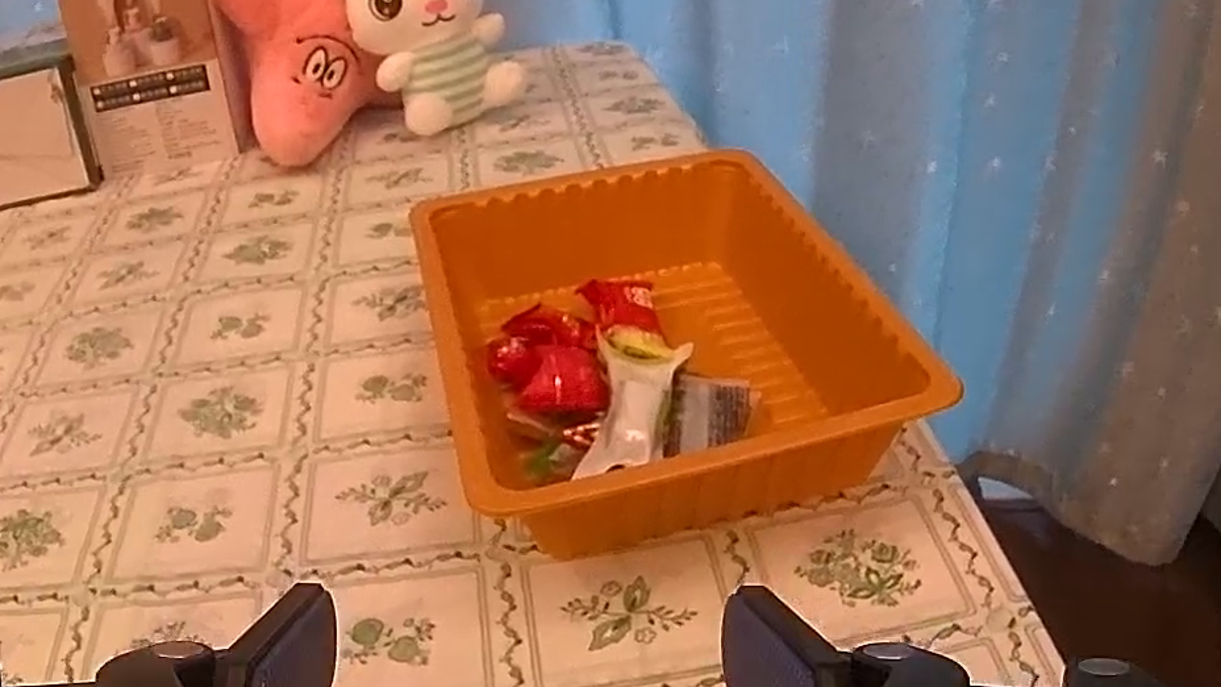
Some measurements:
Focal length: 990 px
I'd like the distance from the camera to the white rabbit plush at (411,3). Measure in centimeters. about 76.3 centimeters
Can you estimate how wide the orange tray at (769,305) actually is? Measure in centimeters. about 21.6 centimeters
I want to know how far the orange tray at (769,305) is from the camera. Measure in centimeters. about 55.7 centimeters
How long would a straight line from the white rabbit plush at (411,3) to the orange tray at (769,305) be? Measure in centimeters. about 40.7 centimeters
